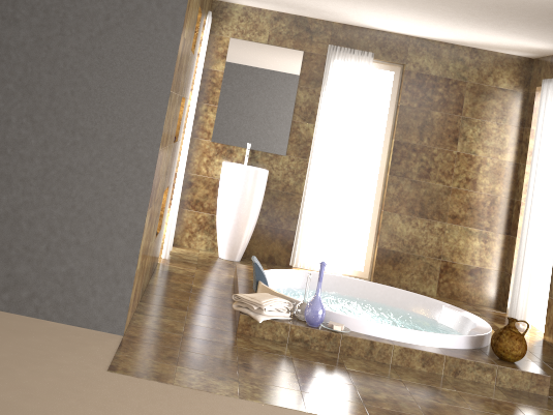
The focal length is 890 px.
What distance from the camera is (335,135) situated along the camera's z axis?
30.2ft

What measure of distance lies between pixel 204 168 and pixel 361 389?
4.17 metres

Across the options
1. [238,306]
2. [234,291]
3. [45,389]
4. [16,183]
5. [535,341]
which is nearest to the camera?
[45,389]

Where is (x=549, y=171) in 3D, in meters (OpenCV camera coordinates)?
(2.47, -0.35, 8.49)

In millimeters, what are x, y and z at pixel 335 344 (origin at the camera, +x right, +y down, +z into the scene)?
(366, 833, 6163)

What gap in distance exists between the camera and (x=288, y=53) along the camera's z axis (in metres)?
9.13

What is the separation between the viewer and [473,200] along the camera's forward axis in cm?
938

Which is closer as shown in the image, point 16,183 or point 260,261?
point 16,183

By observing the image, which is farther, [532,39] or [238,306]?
[532,39]

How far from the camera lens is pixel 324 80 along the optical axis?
360 inches

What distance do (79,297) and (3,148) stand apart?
973mm

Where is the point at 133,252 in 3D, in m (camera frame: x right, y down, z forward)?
(-0.84, 0.25, 5.42)

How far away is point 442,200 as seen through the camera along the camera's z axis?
937 cm

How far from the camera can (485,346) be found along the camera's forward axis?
6.76 m

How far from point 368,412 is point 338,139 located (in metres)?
4.52

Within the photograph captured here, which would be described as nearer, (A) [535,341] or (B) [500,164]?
(A) [535,341]

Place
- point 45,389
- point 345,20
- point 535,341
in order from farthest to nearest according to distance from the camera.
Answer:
point 345,20 → point 535,341 → point 45,389

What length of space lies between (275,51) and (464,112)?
6.59 ft

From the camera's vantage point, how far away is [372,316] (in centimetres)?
725

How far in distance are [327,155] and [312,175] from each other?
25 centimetres

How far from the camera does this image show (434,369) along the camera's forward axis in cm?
621

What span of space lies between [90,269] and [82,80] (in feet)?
3.62

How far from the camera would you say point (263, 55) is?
912 centimetres
